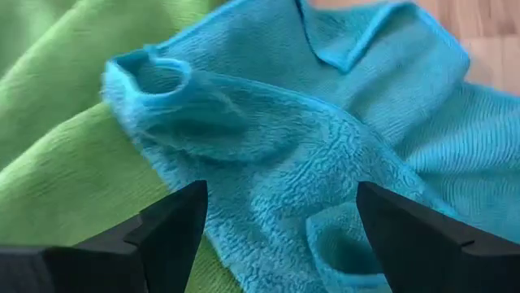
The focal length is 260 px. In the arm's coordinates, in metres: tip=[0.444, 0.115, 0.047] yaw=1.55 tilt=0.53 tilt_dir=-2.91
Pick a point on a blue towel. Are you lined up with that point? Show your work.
Blue towel: at (326, 155)
Where the gripper would land: (288, 194)
Gap right in the image ≈ 0.020 m
Gap up in the image ≈ 0.018 m
Image right, in the arm's axes = (cos(yaw), sin(yaw)) = (cos(1.55), sin(1.55)) = (0.021, 1.000)
Image up, in the arm's axes = (-sin(yaw), cos(yaw)) = (-1.000, 0.021)
Move = gap right × image right + gap up × image up = 0.020 × (0.021, 1.000) + 0.018 × (-1.000, 0.021) = (-0.018, 0.020) m
Target = tip + move = (0.444, 0.115) + (-0.018, 0.020) = (0.426, 0.135) m
Length of the move = √((-0.018)² + 0.020²) = 0.027 m
Lined up (within 0.02 m)? 0.027 ≥ 0.02, so no
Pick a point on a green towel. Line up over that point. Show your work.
Green towel: at (56, 163)
Where the gripper would land: (288, 194)
Gap right in the image ≈ -0.092 m
Gap up in the image ≈ 0.013 m
Image right, in the arm's axes = (cos(yaw), sin(yaw)) = (cos(1.55), sin(1.55)) = (0.021, 1.000)
Image up, in the arm's axes = (-sin(yaw), cos(yaw)) = (-1.000, 0.021)
Move = gap right × image right + gap up × image up = -0.092 × (0.021, 1.000) + 0.013 × (-1.000, 0.021) = (-0.015, -0.092) m
Target = tip + move = (0.444, 0.115) + (-0.015, -0.092) = (0.429, 0.023) m
Length of the move = √((-0.015)² + (-0.092)²) = 0.093 m
Lined up before moving (within 0.02 m)? 0.093 ≥ 0.02, so no
